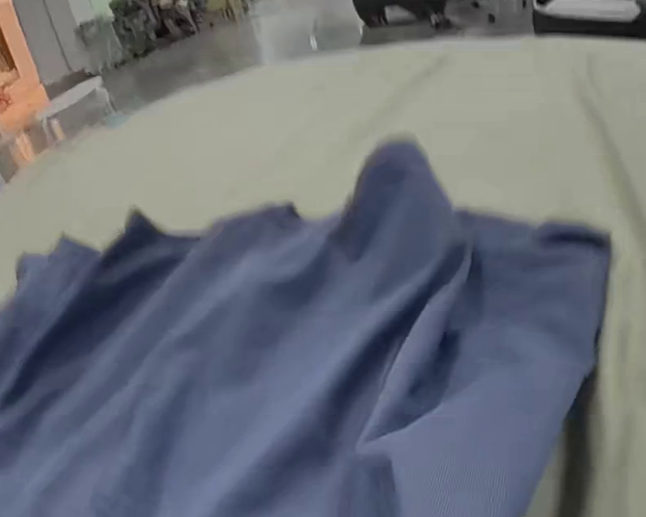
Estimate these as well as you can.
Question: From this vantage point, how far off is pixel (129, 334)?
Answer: ~9.3 inches

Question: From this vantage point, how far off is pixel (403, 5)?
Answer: ~129.0 inches

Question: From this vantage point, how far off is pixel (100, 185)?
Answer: ~20.5 inches

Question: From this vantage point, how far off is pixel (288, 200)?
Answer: ~14.3 inches

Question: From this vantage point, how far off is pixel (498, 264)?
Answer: ~8.2 inches

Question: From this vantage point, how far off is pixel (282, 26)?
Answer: ~179.7 inches

